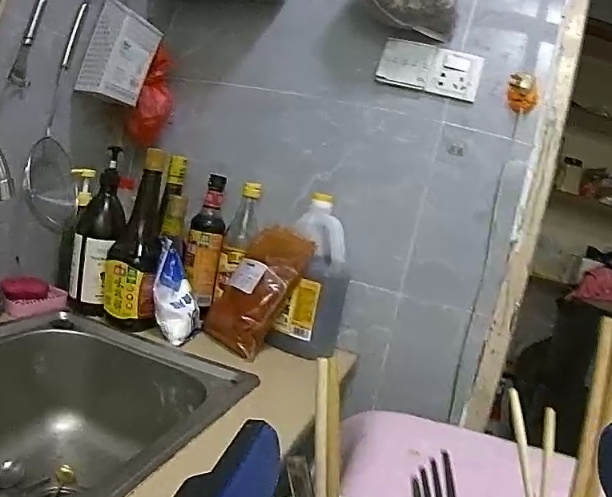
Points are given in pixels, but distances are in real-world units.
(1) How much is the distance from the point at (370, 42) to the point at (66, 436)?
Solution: 798 mm
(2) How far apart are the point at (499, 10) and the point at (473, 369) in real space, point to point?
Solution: 638 mm
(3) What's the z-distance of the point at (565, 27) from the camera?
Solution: 722 mm
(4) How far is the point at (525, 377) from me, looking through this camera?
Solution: 1654 mm
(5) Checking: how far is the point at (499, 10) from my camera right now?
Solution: 749 mm
